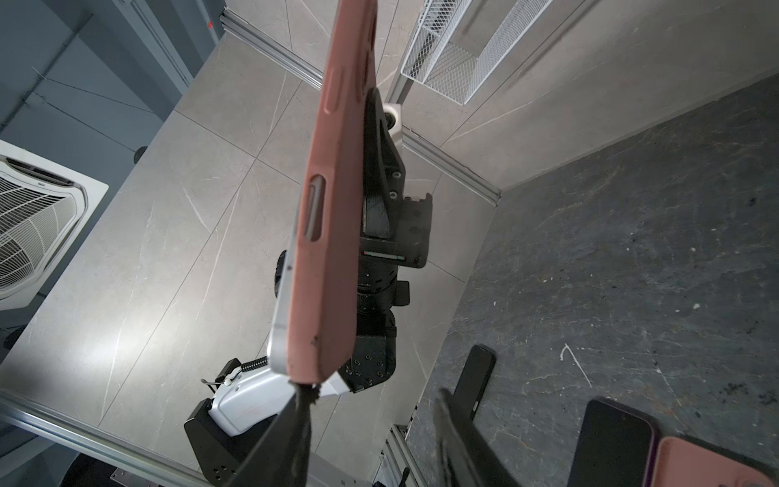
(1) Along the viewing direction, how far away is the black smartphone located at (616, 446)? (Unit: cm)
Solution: 30.2 cm, roughly.
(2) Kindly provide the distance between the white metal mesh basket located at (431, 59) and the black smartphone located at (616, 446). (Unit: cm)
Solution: Just about 54.7 cm.
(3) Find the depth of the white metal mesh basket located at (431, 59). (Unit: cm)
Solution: It's roughly 45.1 cm from the lens.
